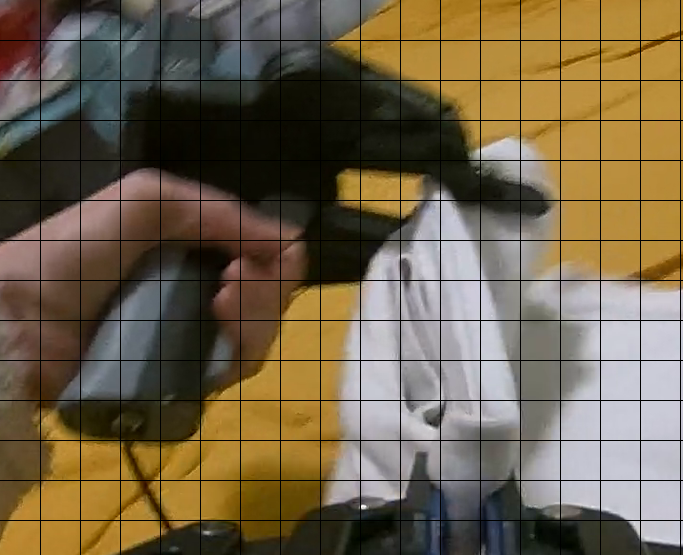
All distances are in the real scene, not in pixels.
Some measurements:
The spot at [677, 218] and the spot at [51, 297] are 414 mm apart.
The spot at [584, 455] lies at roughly 300 mm from the camera.
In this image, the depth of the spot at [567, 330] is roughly 387 mm.
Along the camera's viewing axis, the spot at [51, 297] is 228 mm out.
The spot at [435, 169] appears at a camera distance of 267 mm.
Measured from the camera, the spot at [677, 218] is 469 mm away.
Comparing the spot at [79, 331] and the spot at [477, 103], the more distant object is the spot at [477, 103].
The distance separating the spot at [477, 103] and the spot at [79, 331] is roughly 784 mm.
